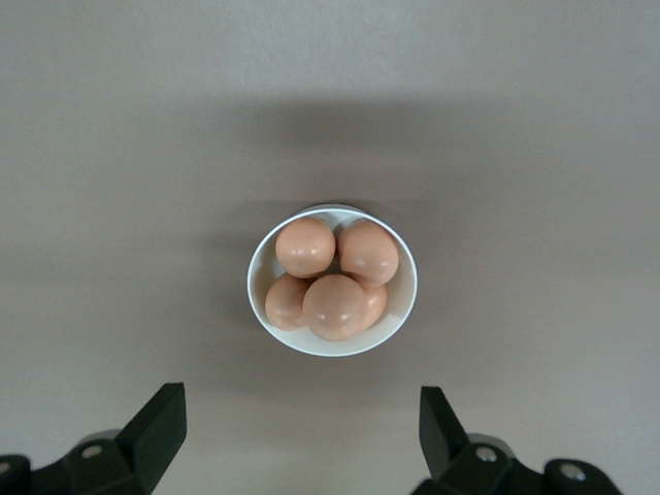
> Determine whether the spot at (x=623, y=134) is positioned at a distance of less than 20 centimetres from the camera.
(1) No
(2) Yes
1
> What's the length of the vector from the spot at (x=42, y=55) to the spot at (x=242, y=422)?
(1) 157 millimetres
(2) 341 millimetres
2
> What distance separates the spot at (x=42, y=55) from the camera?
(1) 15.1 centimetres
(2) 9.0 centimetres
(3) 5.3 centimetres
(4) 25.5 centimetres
4
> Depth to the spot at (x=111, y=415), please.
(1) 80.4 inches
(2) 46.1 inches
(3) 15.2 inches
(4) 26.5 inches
3
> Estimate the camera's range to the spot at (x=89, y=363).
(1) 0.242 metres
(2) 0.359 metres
2
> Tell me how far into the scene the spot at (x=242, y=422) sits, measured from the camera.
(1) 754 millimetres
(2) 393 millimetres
2
